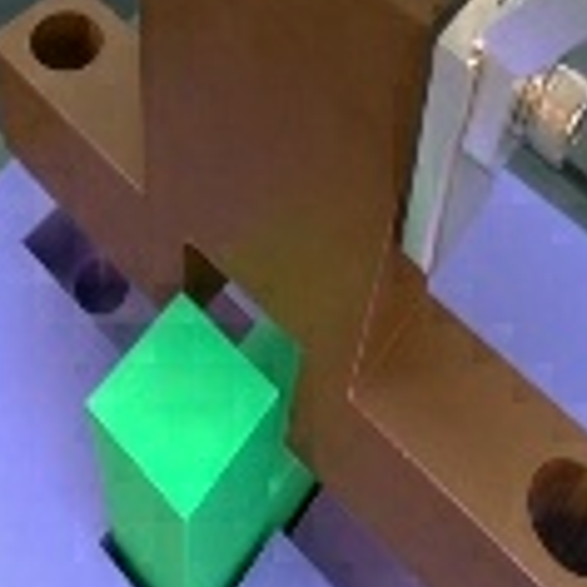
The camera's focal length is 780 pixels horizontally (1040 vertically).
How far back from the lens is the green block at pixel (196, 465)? 0.162 m
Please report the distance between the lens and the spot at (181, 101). 0.154 m
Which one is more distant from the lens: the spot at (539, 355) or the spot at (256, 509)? the spot at (539, 355)
